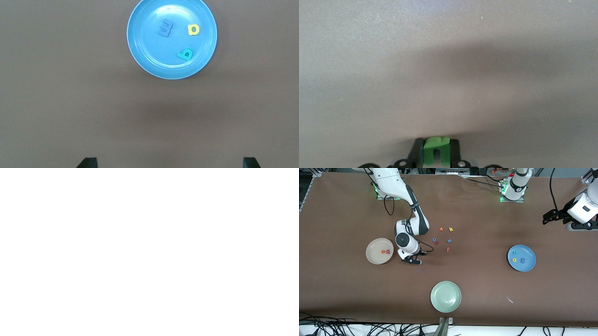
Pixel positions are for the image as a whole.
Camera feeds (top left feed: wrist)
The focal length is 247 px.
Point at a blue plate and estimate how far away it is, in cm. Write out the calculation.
Position in the image: (148, 57)
Edge pixels: (126, 34), (217, 34)
Apparent size = 217 - 126 = 91 px
True size ≈ 19.8 cm
Distance = focal length * true size / apparent size = 247 * 19.8 / 91 = 53.7 cm
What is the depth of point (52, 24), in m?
0.558
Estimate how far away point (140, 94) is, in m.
0.591
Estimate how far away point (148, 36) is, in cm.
55.6
